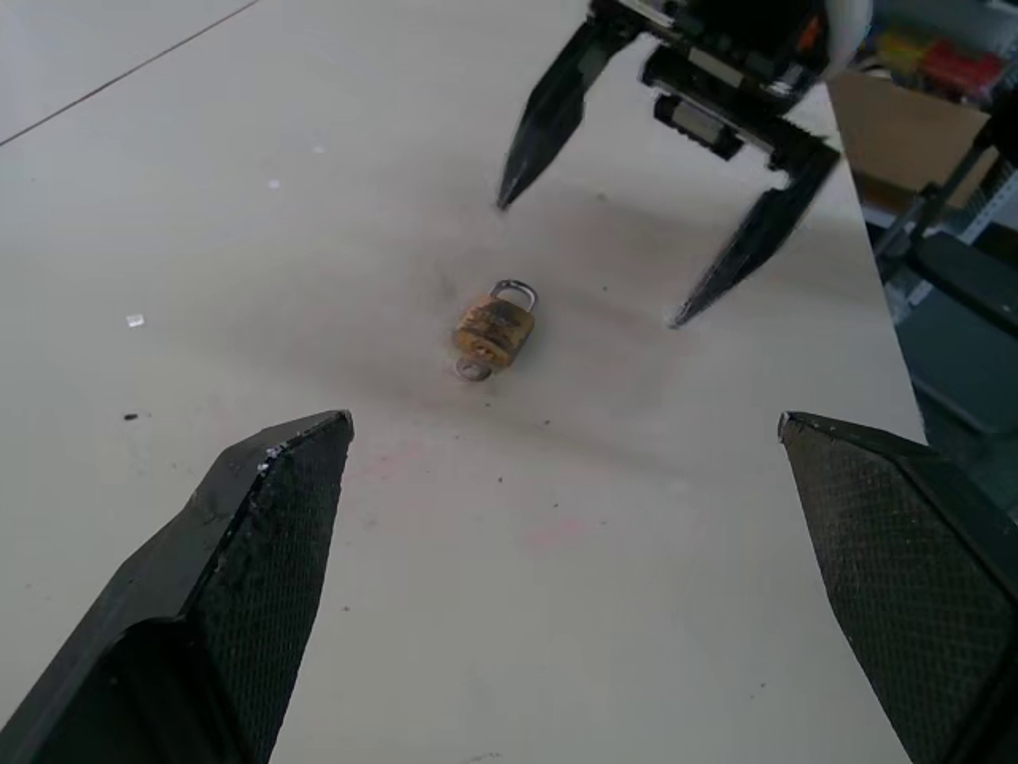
Operator: With the gripper opened to 1.3 cm, will the padlock fit between the fingers?
Robot: no
Operator: Guess how far the padlock is from the lens. Round it.
Robot: approx. 22 cm
